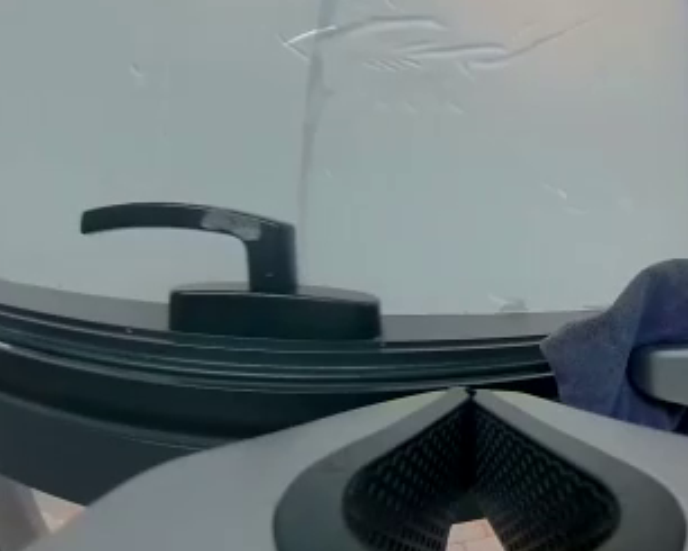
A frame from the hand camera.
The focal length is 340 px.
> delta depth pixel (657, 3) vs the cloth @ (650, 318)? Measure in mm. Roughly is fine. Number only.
69
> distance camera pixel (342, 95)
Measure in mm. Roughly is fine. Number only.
218
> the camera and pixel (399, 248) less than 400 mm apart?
yes
